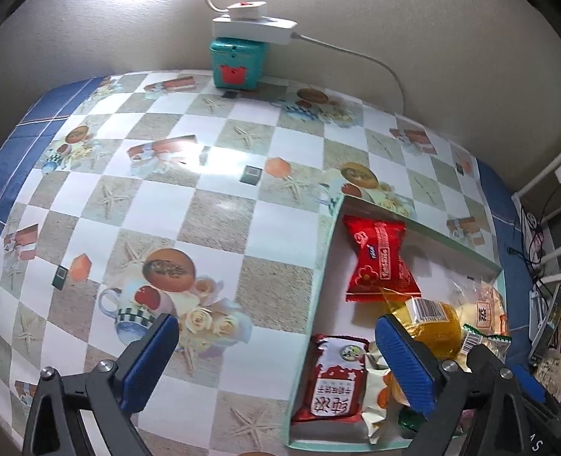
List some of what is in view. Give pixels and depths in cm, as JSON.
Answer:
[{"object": "teal box", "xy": [237, 64], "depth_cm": 28.4}, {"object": "red pack", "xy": [378, 265], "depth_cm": 18.9}, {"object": "red-white pack", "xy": [334, 378], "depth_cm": 15.1}]

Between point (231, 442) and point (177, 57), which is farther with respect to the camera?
point (177, 57)

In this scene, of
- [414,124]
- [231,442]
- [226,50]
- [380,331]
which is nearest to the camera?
[380,331]

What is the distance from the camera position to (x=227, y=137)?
277 millimetres

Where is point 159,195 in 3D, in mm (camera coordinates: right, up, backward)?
(-127, 36, -227)

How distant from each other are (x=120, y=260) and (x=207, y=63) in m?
0.37

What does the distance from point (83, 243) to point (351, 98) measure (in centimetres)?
44.9

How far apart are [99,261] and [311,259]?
0.21 meters

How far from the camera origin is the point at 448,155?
0.36 m

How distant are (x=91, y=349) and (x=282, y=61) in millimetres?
478

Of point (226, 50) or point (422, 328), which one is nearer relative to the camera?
point (422, 328)

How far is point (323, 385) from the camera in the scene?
5.82 inches

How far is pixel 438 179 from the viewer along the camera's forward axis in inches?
12.63

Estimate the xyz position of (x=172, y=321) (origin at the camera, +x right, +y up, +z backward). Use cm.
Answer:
(-5.2, -4.3, -9.8)

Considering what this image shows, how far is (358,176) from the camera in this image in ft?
0.93

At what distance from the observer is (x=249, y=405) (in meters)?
0.15

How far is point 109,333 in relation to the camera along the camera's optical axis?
0.515 ft

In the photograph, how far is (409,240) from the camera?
245 millimetres
